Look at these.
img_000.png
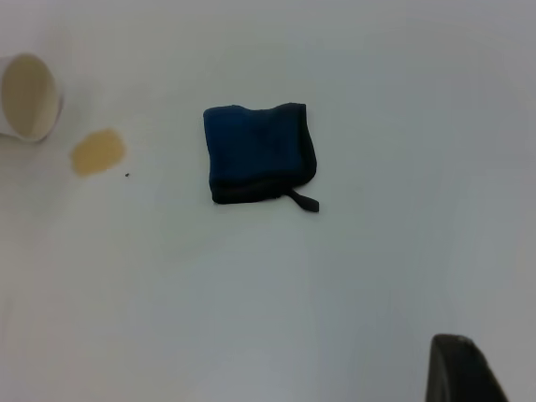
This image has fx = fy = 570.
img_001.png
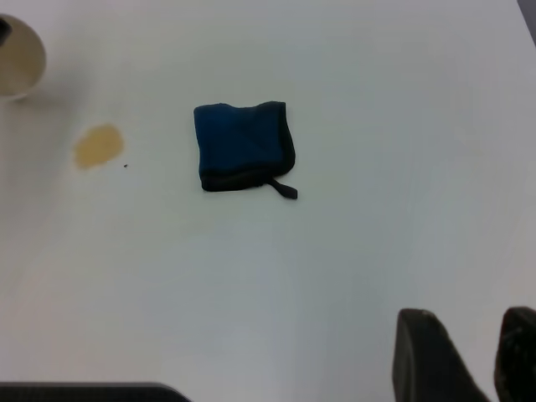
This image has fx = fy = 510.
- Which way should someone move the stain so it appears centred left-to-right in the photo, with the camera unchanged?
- Right
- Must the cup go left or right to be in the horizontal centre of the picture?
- Right
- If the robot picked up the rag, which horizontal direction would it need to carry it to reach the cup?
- Left
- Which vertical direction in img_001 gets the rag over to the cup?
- Up
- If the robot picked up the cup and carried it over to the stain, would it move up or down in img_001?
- Down
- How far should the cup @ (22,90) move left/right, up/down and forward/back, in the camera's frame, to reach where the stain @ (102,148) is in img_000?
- Right by 8.0 cm, down by 6.0 cm and forward by 0.8 cm
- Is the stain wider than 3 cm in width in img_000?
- Yes
